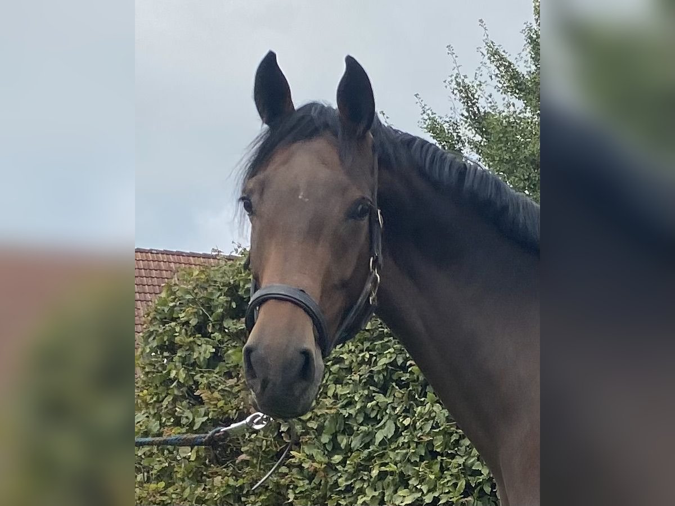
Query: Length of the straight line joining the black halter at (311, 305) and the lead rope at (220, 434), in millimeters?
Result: 489 millimeters
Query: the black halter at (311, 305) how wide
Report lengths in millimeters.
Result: 261 millimeters
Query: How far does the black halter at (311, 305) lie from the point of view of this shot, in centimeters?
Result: 155.9 centimeters
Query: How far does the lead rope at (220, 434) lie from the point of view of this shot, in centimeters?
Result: 190.6 centimeters
